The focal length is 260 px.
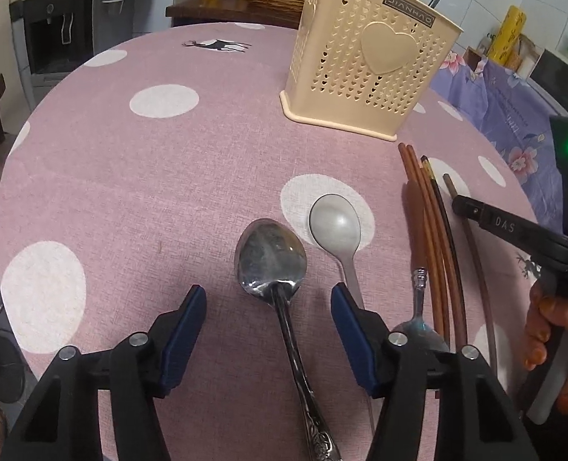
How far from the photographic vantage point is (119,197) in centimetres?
14.2

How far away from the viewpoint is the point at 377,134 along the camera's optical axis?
0.834 feet

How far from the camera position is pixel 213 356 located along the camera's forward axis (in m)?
0.110

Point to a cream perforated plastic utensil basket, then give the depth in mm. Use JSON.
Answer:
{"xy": [366, 64], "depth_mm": 184}

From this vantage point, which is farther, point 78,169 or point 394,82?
point 394,82

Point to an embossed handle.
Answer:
[323,448]

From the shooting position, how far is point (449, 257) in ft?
0.585

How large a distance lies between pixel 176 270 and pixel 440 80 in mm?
919

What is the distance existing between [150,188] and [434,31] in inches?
10.40

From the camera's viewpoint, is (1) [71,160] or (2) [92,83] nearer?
(1) [71,160]

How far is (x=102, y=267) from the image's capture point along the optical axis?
116 mm

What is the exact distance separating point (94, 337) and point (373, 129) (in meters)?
0.292

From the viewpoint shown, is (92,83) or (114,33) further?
(114,33)

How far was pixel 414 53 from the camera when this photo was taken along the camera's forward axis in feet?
0.562

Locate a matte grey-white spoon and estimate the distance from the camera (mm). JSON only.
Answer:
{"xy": [334, 223], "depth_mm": 156}

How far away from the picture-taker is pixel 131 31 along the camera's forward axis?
62.2cm

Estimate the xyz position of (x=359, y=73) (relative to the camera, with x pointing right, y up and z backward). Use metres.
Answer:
(0.068, 0.137, -0.194)

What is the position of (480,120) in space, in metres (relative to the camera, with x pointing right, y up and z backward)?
(0.787, 0.422, -0.744)

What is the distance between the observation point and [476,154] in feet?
1.146

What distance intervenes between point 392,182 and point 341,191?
0.201 feet
